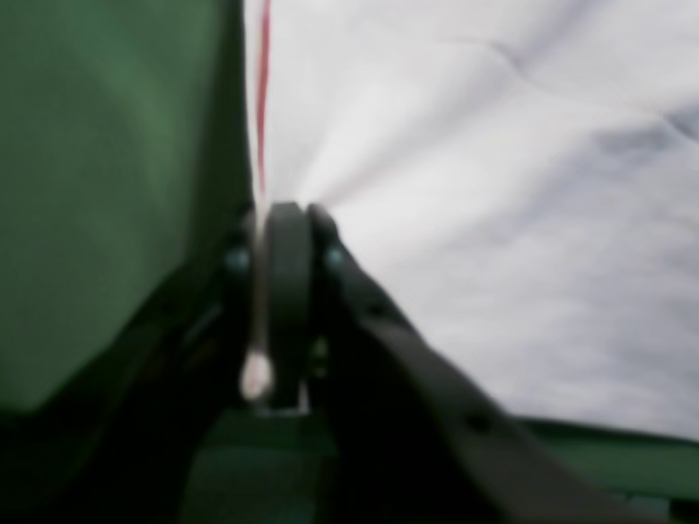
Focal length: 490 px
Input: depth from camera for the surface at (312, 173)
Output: 17 cm
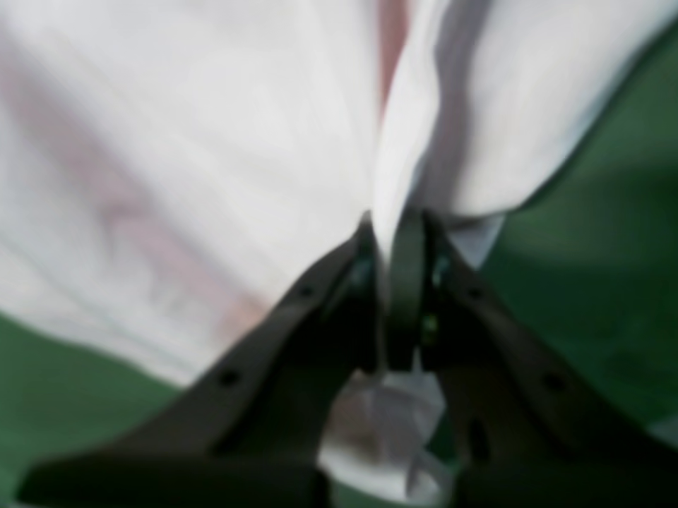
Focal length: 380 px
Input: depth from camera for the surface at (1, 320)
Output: 17 cm
